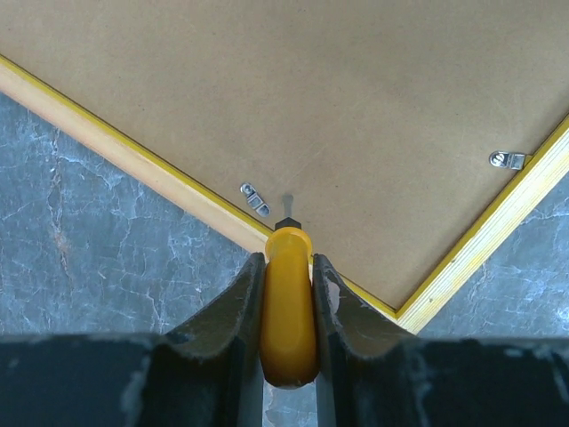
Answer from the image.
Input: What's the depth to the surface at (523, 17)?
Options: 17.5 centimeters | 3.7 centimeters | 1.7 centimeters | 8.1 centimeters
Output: 17.5 centimeters
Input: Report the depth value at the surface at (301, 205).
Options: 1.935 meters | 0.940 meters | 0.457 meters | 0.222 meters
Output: 0.222 meters
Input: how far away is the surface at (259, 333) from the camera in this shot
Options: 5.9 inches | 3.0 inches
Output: 3.0 inches
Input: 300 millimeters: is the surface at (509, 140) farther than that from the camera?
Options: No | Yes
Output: No
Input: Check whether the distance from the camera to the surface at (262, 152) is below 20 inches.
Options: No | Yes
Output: Yes
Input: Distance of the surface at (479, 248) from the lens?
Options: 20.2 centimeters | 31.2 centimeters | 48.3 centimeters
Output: 20.2 centimeters
